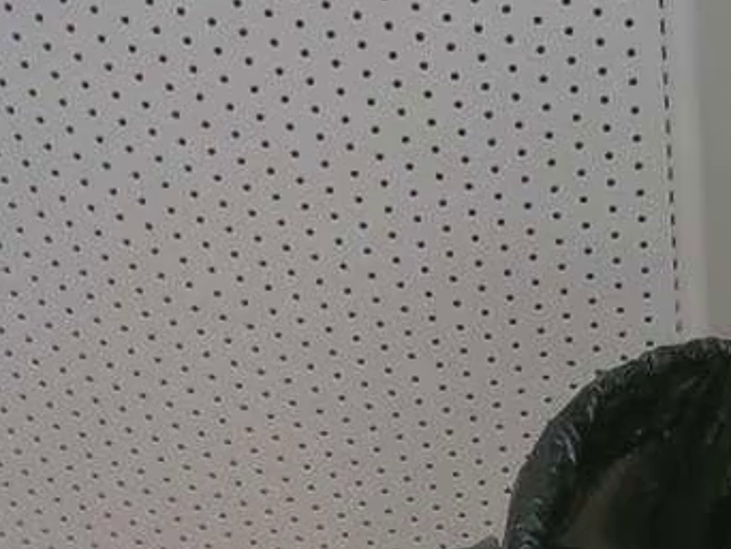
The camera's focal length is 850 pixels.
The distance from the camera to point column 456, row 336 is 54 centimetres.
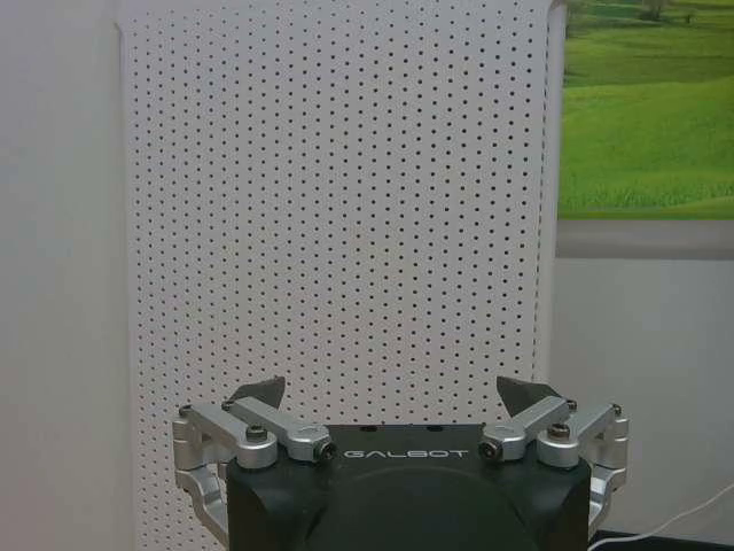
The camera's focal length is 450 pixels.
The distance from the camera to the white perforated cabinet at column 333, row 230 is 54 centimetres.
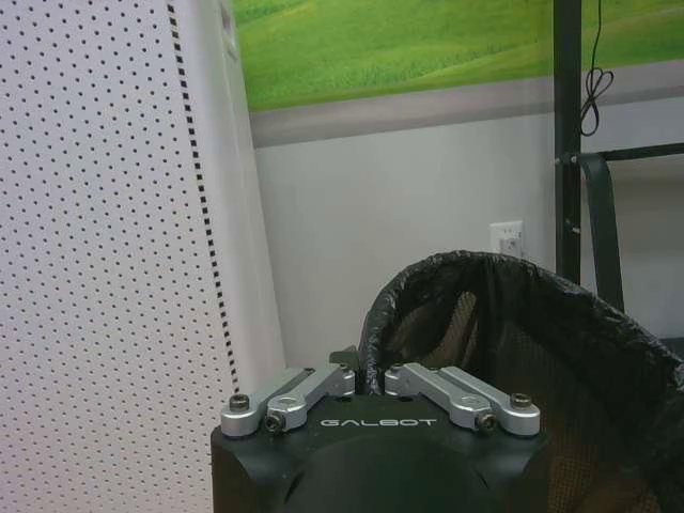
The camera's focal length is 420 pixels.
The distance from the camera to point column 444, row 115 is 102 centimetres.
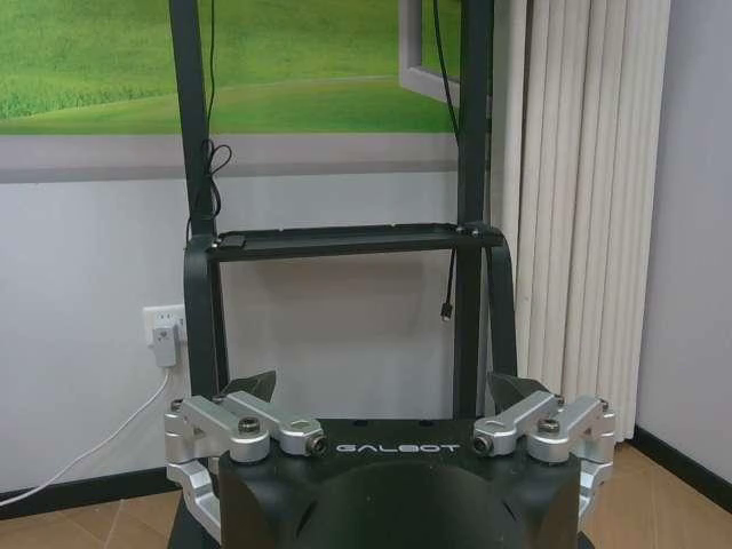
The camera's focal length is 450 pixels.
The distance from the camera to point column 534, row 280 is 96 centimetres.
